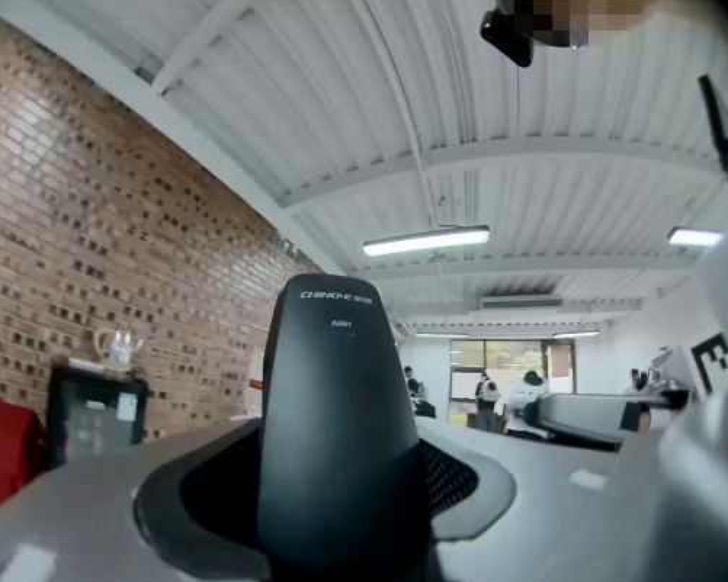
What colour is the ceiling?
White
Out of the spot at (337, 382) and the spot at (131, 214), which is closer in?
the spot at (337, 382)
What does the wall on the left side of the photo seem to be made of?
Brick
Determine whether the spot seen at (339, 430) is positioned at a distance of less than 10 centimetres from the camera.
yes
Depth reading at the spot at (191, 250), in cm?
about 120.5 centimetres
Looking at this photo, what's the depth of the spot at (327, 404), in cm?
about 7.7 centimetres
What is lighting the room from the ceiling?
Long bright white light fixtures
